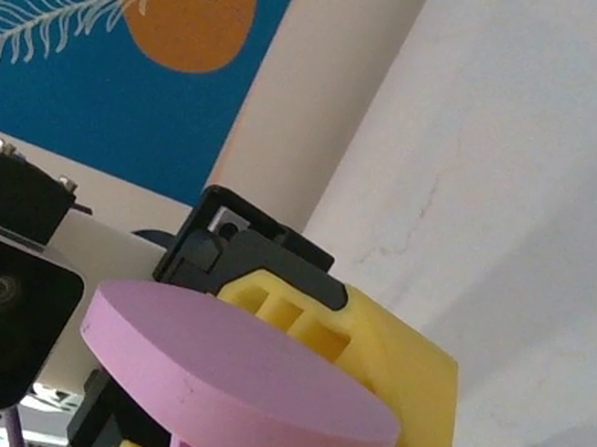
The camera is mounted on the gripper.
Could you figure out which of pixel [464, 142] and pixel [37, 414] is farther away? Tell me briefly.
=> When pixel [464, 142] and pixel [37, 414] are compared by camera distance, the farther is pixel [464, 142].
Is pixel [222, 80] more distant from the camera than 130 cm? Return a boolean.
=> False
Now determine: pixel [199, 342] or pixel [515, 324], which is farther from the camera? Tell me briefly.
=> From the camera's viewpoint, the farther of pixel [199, 342] and pixel [515, 324] is pixel [515, 324].
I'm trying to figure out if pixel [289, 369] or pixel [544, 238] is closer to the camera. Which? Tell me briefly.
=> In the comparison between pixel [289, 369] and pixel [544, 238], the closer to the camera is pixel [289, 369].
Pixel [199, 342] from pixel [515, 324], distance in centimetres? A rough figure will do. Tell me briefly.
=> The vector from pixel [199, 342] to pixel [515, 324] has a length of 40 cm.
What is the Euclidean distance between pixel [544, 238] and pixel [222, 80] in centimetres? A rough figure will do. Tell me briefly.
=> The actual distance between pixel [544, 238] and pixel [222, 80] is close to 43 cm.
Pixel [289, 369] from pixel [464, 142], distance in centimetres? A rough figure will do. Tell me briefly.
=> A straight line from pixel [289, 369] to pixel [464, 142] would be 51 cm long.
